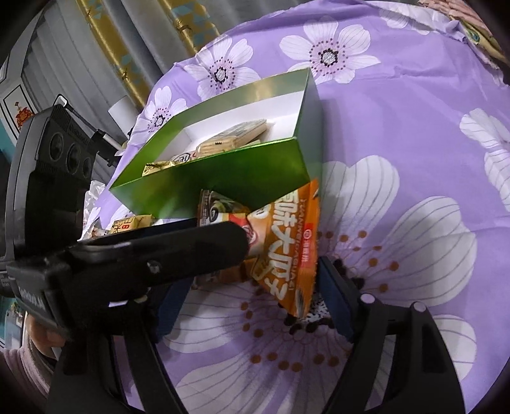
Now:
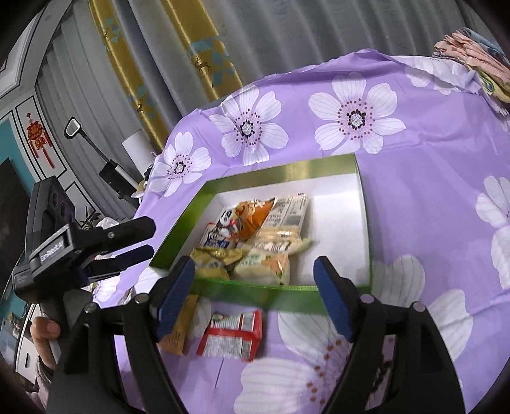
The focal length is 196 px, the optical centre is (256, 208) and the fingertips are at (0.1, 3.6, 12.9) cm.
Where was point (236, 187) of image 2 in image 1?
[201, 117]
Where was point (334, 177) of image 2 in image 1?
[290, 95]
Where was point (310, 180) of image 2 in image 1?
[269, 99]
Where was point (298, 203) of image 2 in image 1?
[253, 122]
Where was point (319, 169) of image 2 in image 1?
[275, 87]
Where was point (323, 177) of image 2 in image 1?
[281, 96]
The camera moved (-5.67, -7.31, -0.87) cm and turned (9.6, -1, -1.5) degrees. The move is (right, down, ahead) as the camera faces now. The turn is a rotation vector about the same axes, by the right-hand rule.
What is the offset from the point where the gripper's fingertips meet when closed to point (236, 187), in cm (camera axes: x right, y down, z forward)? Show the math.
In image 1: (201, 117)
Lens distortion: too large to triangulate
Depth by eye: about 35.4 cm
Right of the camera = (x - centre x) * depth / focal length = (236 - 256) * 35.4 / 196 = -3.6 cm
Down from the camera = (y - centre y) * depth / focal length = (187 - 208) * 35.4 / 196 = -3.8 cm
Offset = (right, down, depth) - fingertips = (-3.6, -3.8, 35.4) - (0.1, 3.6, 12.9) = (-3.7, -7.4, 22.5) cm
Would closing now pinch that exact spot? no
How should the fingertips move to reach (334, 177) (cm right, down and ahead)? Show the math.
In image 1: (290, 95)
Lens distortion: too large to triangulate
Depth by eye: about 28.0 cm
Right of the camera: about 11.9 cm
Down from the camera: about -4.7 cm
Offset = (right, down, depth) - fingertips = (11.9, -4.7, 28.0) - (0.1, 3.6, 12.9) = (11.8, -8.3, 15.1) cm
Would closing now pinch that exact spot? no
